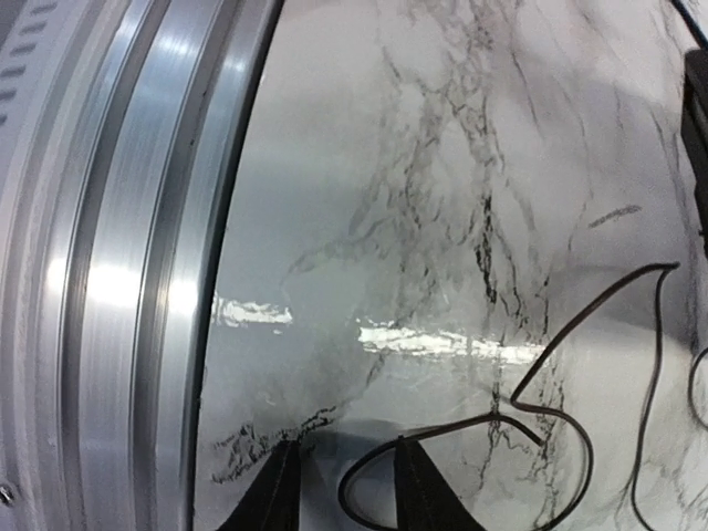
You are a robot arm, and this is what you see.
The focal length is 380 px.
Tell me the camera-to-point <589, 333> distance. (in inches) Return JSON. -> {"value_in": 4.0}
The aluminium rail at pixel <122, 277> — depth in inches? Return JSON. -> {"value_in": 3.8}
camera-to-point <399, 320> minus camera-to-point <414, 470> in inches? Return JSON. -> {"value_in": 1.0}
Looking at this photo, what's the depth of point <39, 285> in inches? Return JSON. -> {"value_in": 3.7}
